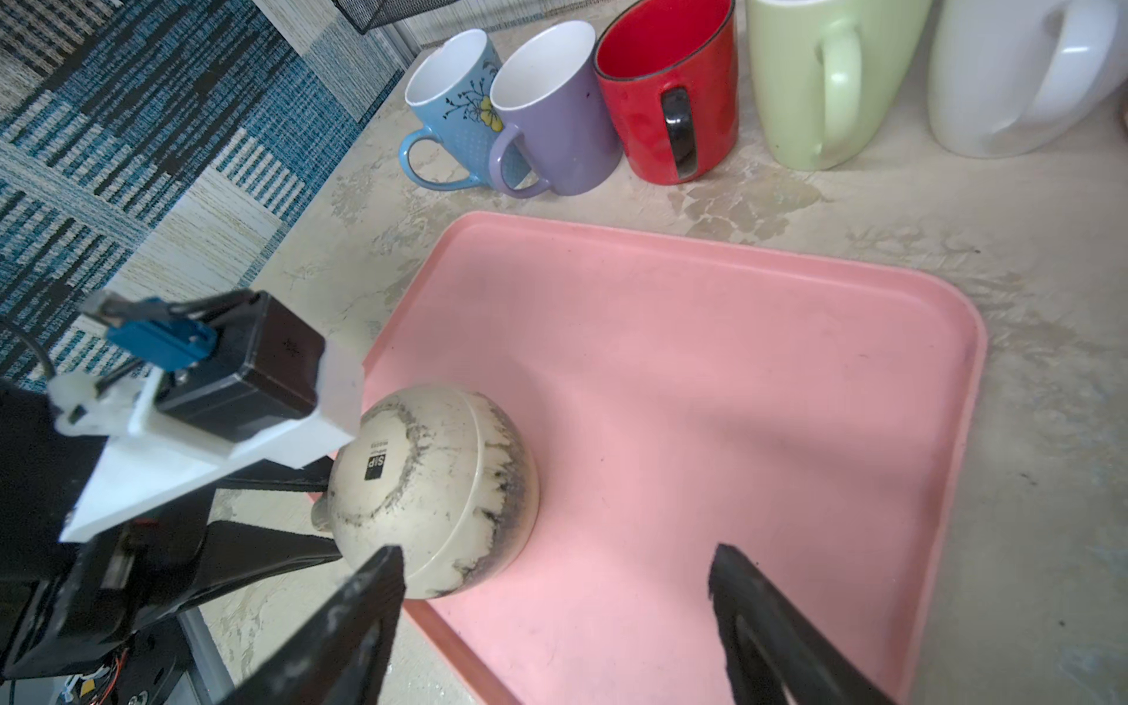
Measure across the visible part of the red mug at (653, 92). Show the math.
Actual size ≈ 8.6 cm
Edges: (603, 92), (737, 92)
Apparent size = 737 - 603 = 134 px
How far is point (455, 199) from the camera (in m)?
0.428
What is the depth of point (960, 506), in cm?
16.1
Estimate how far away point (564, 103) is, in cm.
27.7
